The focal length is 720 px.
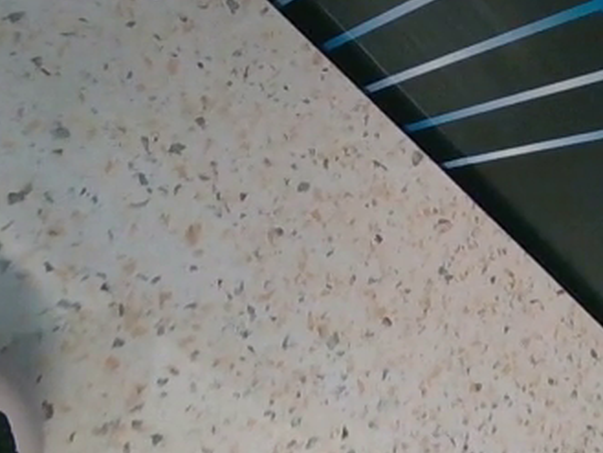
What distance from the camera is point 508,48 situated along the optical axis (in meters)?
0.17

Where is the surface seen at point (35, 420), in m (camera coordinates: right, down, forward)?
(-0.057, 0.042, 0.159)

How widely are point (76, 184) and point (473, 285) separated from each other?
125mm

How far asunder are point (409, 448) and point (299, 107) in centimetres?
10.4

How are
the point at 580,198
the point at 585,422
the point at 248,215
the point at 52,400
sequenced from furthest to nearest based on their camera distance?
the point at 585,422 → the point at 580,198 → the point at 248,215 → the point at 52,400

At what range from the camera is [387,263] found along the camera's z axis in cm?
20.9

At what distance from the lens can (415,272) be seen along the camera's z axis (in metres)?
0.21

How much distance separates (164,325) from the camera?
175 millimetres

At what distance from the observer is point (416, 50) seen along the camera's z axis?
0.615 feet

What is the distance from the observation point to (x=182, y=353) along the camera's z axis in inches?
6.96

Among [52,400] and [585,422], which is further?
[585,422]

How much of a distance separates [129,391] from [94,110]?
66 mm

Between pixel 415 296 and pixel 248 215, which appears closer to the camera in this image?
pixel 248 215

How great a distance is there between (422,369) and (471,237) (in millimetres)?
45

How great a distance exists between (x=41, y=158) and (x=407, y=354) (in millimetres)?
115

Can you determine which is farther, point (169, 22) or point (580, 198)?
point (580, 198)

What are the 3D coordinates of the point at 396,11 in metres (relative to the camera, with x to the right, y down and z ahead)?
(0.024, -0.055, 0.179)

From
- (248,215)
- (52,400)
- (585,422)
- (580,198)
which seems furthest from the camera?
(585,422)

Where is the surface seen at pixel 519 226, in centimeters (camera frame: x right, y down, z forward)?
(7.3, 0.0, 23.5)

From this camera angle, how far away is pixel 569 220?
22.0 centimetres

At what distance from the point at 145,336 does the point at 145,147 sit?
1.77 inches

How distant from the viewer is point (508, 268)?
0.23 meters

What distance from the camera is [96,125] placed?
6.63 inches
